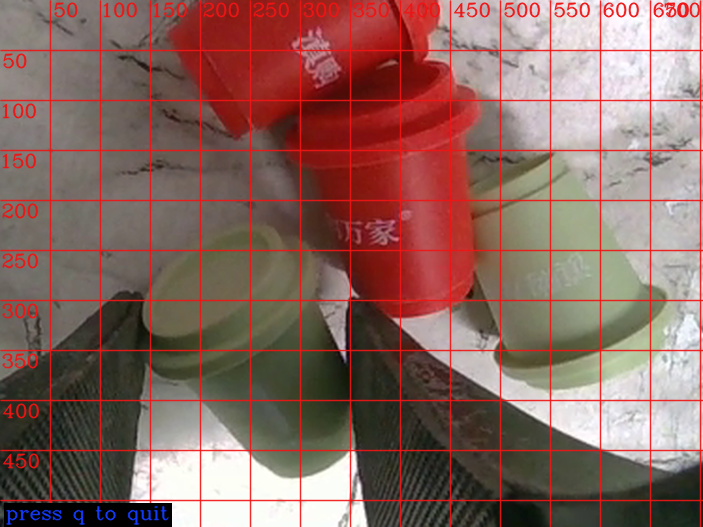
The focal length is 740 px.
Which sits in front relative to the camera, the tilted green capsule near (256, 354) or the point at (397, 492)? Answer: the point at (397, 492)
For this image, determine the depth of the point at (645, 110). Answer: 7.1 inches
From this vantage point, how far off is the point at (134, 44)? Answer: 5.5 inches
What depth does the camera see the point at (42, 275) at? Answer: 5.6 inches
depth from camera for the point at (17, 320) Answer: 5.6 inches
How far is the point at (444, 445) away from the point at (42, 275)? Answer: 3.8 inches
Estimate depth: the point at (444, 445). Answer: 3.1 inches
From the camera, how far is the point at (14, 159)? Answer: 5.3 inches
